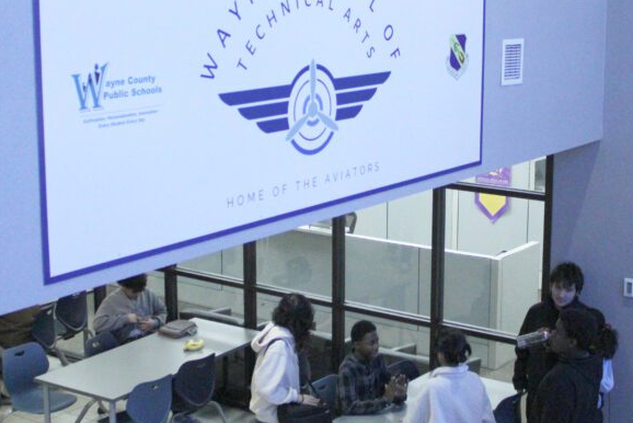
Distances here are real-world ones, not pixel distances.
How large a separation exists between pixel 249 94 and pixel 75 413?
17.2ft

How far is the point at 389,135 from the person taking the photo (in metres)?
4.61

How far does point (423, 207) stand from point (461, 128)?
87.1 inches

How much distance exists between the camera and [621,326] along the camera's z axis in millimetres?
6493

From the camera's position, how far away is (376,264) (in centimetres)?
758

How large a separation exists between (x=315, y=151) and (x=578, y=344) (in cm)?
193

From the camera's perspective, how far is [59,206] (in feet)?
10.8

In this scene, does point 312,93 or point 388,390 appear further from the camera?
point 388,390

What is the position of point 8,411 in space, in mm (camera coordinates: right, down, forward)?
(-2202, 1426, 7775)

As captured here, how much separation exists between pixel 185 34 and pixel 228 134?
1.35ft

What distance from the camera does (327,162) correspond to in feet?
14.1

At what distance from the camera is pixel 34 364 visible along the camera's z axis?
7833 mm

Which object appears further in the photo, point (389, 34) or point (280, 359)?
point (280, 359)

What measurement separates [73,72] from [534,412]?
11.0 feet

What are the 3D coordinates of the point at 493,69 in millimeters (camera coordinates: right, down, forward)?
(882, -707, 5247)

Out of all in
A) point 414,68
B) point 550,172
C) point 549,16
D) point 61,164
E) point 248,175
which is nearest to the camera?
point 61,164

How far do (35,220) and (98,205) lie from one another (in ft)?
0.78

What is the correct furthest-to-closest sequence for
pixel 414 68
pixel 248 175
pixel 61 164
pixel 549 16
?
1. pixel 549 16
2. pixel 414 68
3. pixel 248 175
4. pixel 61 164

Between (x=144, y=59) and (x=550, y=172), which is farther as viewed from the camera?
(x=550, y=172)

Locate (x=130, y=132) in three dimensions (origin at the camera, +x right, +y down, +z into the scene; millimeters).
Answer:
(-603, -259, 3483)

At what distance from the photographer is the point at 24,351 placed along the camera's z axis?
25.5ft

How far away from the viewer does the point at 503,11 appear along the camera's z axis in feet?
17.2

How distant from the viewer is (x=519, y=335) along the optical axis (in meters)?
6.35
